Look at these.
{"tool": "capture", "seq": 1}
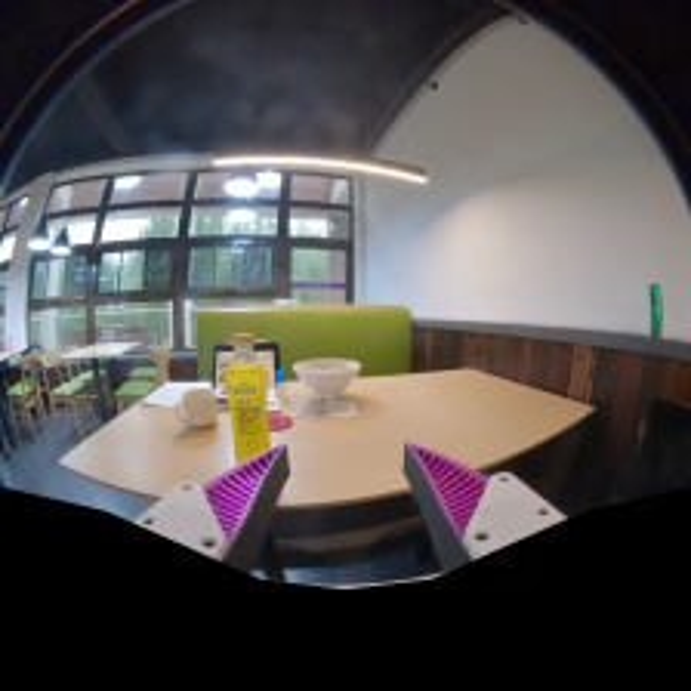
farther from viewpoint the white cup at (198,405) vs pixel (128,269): pixel (128,269)
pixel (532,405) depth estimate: 2 ft
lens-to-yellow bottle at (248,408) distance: 1 ft
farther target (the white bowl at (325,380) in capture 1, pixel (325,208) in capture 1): pixel (325,208) in capture 1
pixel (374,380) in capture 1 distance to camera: 3 ft
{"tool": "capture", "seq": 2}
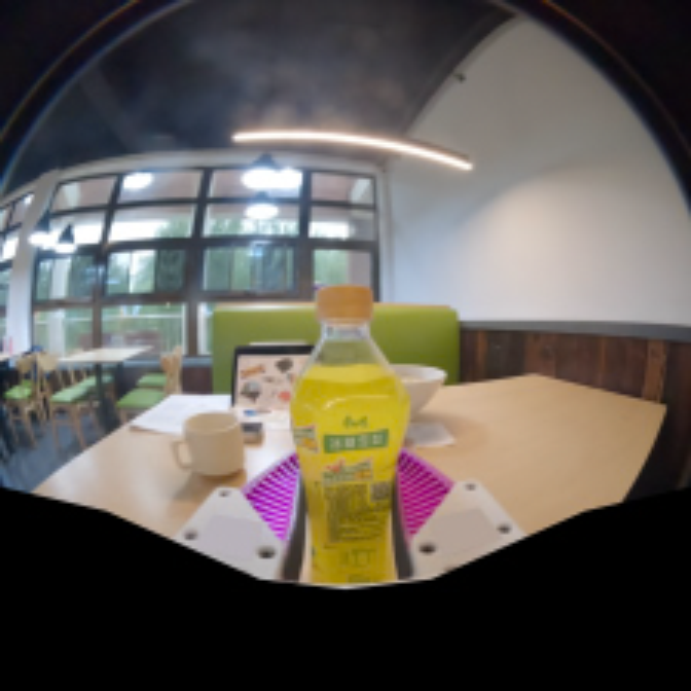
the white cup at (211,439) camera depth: 1 ft
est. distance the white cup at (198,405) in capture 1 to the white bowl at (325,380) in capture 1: 1 ft
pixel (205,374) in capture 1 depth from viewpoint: 5 ft
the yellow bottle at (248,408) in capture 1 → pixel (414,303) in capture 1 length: 7 ft
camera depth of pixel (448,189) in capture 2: 6 ft
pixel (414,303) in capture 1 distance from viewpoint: 7 ft
